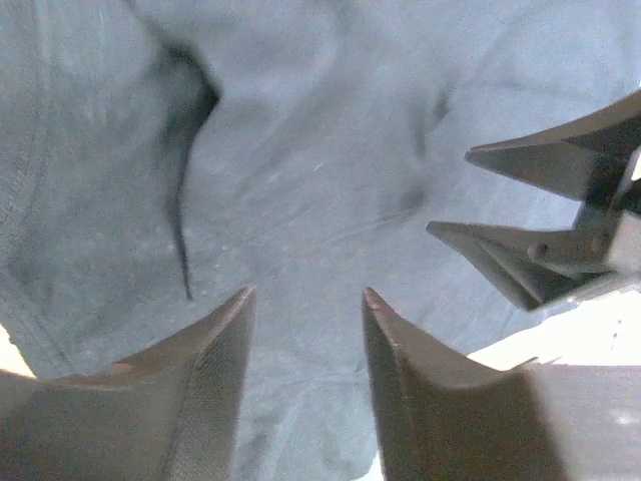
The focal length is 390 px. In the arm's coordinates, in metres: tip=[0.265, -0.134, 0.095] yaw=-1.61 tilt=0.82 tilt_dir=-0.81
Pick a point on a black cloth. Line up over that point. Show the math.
Black cloth: pixel (328, 149)
Spot straight below the gripper: (220, 241)
Error right in the image ≈ 0.071 m
Error up in the image ≈ 0.045 m
Image right, in the arm's axes = (cos(yaw), sin(yaw)) = (cos(-1.61), sin(-1.61)) = (-0.039, -0.999)
Image up, in the arm's axes = (-sin(yaw), cos(yaw)) = (0.999, -0.039)
Move = error right × image right + error up × image up = 0.071 × (-0.039, -0.999) + 0.045 × (0.999, -0.039) = (0.042, -0.073) m
Goal = tip + move = (0.265, -0.134) + (0.042, -0.073) = (0.307, -0.207) m
Length of the move = √(0.042² + (-0.073)²) = 0.084 m
Lined up before the move (within 0.02 m)? 0.084 ≥ 0.02, so no
